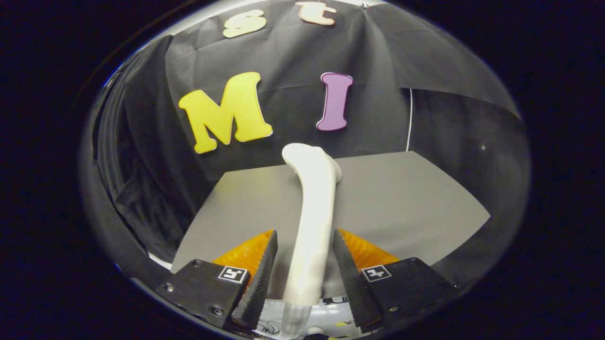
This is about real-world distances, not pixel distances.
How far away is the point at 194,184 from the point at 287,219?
0.609ft

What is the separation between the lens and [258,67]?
1.370 ft

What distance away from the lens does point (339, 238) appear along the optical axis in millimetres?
130

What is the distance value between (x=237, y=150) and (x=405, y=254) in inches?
25.30

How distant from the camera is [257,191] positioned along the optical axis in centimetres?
28.7

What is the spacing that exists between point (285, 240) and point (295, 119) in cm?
54.1

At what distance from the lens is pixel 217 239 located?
0.581 feet

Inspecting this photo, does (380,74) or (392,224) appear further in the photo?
(380,74)

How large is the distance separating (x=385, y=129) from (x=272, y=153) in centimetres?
54.9

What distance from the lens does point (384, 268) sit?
68 millimetres

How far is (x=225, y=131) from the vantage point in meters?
0.518

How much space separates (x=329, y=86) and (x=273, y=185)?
52.2 centimetres

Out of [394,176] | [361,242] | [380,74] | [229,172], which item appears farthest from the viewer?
[380,74]

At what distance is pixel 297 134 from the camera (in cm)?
62.6

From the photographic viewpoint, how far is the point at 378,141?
2.271ft

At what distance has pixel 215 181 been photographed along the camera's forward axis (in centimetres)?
62.4

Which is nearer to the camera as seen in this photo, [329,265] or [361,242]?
[361,242]

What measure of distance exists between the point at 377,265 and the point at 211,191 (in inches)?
13.13

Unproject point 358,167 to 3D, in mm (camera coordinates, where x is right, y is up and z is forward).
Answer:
(119, 23, 335)

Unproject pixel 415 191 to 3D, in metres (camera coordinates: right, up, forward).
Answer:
(0.200, -0.032, 0.231)

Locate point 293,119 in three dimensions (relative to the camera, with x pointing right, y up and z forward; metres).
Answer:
(-0.050, 0.263, 0.583)

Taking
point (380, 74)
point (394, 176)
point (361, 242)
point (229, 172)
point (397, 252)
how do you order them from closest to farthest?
point (361, 242) → point (397, 252) → point (394, 176) → point (229, 172) → point (380, 74)

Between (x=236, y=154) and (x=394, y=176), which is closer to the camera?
(x=394, y=176)
